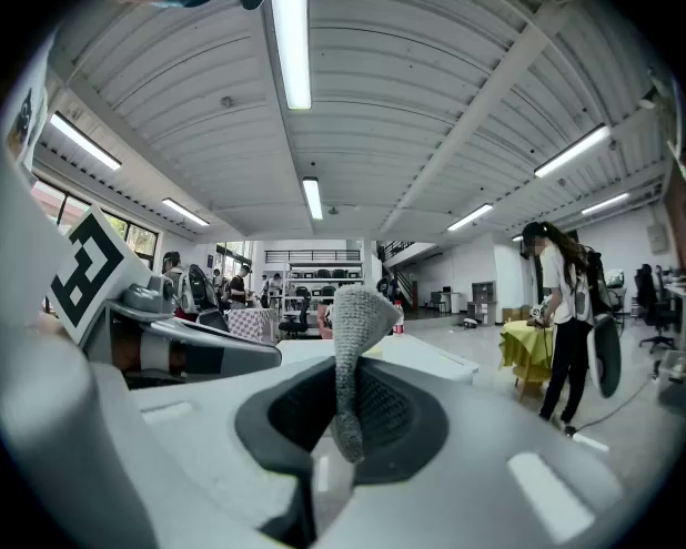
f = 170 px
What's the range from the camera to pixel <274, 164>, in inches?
About 82 inches from the camera.
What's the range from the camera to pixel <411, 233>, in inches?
About 186 inches from the camera.
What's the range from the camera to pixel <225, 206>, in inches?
About 119 inches from the camera.
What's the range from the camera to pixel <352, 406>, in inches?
About 3 inches from the camera.
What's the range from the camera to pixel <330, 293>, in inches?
About 156 inches from the camera.
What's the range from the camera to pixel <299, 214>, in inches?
About 144 inches from the camera.
